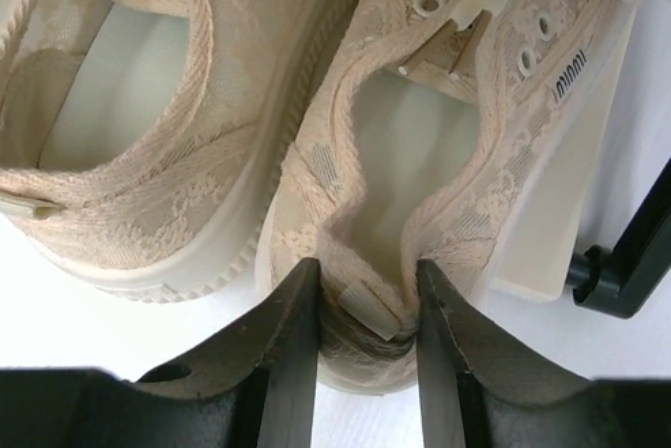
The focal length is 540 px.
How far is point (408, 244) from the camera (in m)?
0.14
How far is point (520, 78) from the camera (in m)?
0.14
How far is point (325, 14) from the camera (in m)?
0.18
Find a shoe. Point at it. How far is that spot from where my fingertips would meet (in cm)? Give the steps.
Where the fingertips would meet: pixel (369, 273), depth: about 14.9 cm
Shoe: pixel (486, 25), depth: about 13.8 cm
Ahead = object depth - fingertip depth = 13.8 - 14.9 = -1.1 cm
Right of the fingertips: about 3.1 cm
Down from the fingertips: about -6.6 cm
Straight-line distance = sqrt(ahead^2 + right^2 + down^2) = sqrt((-1.1)^2 + 3.1^2 + (-6.6)^2) = 7.4 cm
